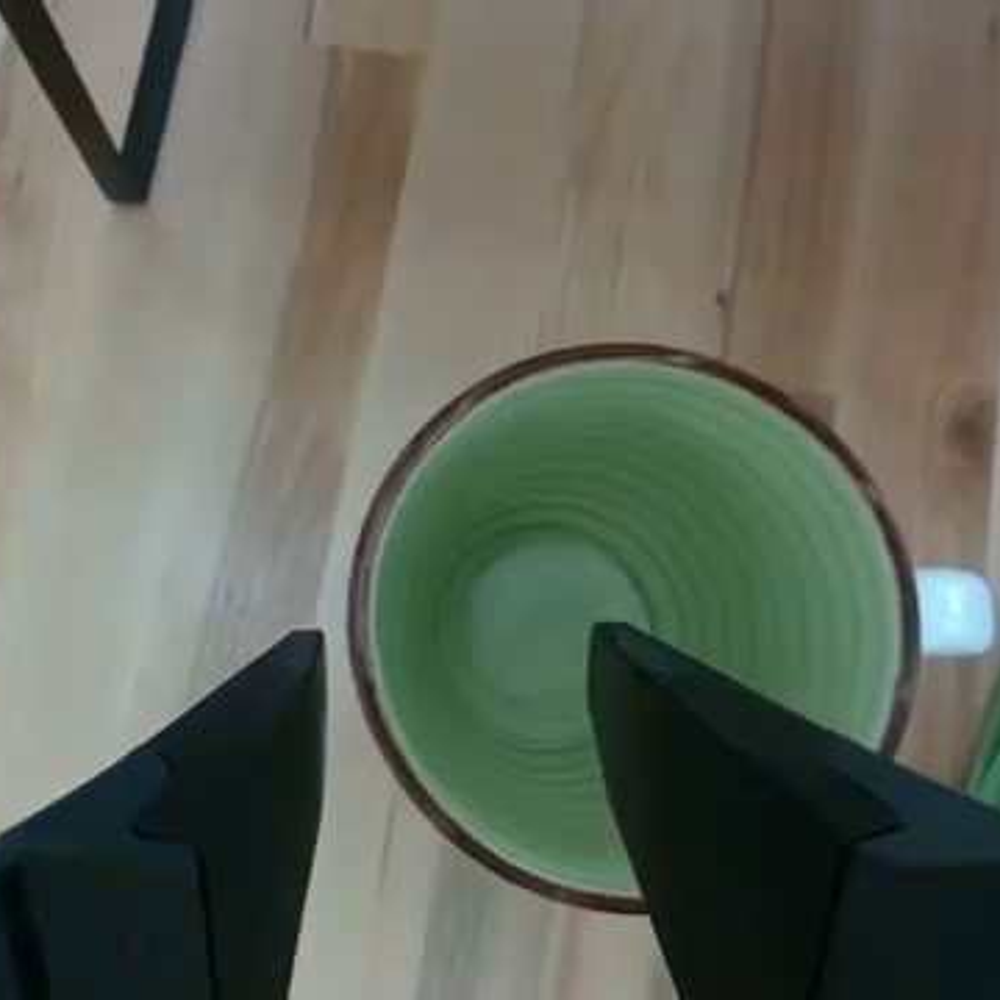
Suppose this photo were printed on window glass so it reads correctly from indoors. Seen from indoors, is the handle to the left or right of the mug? right
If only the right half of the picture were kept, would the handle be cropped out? no
